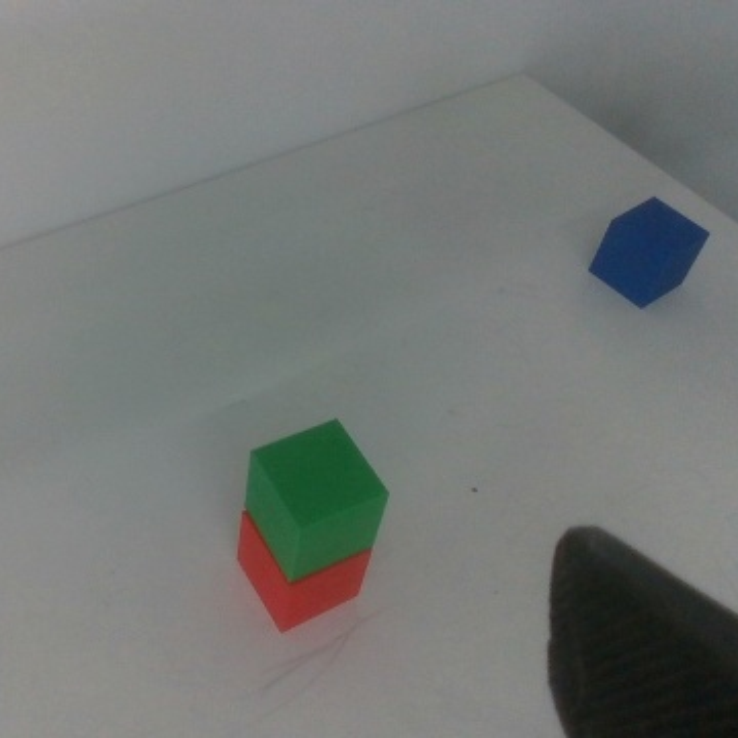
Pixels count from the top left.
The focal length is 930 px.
the blue cube @ <652, 238> depth (from camera): 26 in
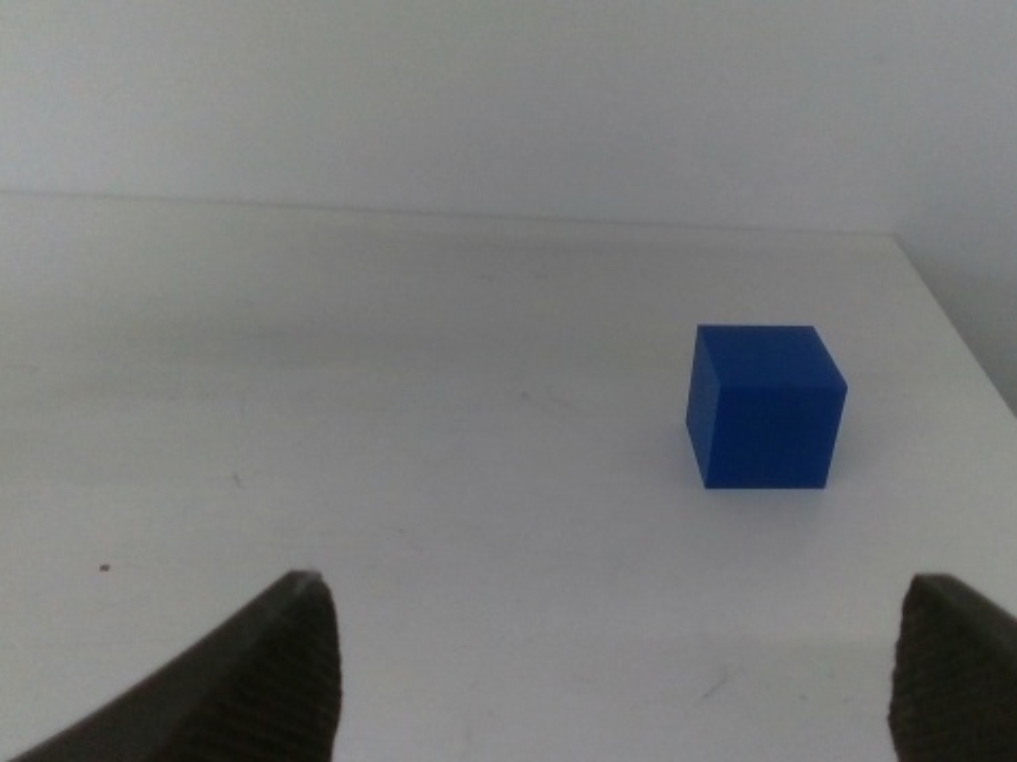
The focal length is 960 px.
the blue cube depth (from camera): 15 in
